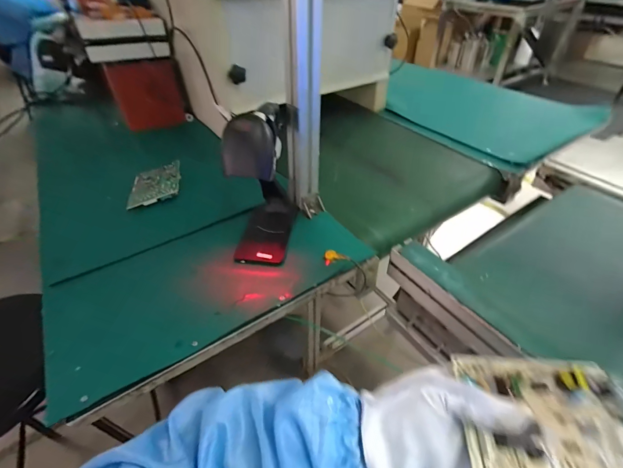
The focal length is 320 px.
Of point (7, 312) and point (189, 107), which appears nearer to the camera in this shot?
point (7, 312)

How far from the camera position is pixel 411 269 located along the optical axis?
1.563 feet

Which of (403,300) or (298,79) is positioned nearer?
(298,79)

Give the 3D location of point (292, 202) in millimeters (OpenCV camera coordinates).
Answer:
(-36, -59, 598)

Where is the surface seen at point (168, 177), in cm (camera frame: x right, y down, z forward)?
(-28.7, -11.4, 64.3)

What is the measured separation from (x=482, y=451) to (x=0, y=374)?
2.545ft

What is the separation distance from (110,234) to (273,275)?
0.480 m

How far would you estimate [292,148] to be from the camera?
54.2 centimetres

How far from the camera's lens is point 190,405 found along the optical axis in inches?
12.26

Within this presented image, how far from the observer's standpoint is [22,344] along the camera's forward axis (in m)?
0.582

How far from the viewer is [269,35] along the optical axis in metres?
0.659

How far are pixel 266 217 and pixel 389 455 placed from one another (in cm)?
41.4

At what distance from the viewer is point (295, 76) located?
47.1 cm

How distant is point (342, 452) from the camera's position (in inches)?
9.32

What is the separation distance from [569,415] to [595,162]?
2.245 meters

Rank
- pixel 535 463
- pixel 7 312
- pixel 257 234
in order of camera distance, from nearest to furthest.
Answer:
pixel 535 463
pixel 257 234
pixel 7 312

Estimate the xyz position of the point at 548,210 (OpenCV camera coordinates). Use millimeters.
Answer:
(423, -41, 571)

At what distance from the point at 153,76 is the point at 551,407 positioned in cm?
102.4

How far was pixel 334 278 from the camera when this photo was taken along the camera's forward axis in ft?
1.574

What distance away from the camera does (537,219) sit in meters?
0.566

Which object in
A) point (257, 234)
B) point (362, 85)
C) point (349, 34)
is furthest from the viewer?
point (362, 85)

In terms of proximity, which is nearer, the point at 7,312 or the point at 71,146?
the point at 7,312

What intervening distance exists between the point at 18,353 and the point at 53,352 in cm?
31.2
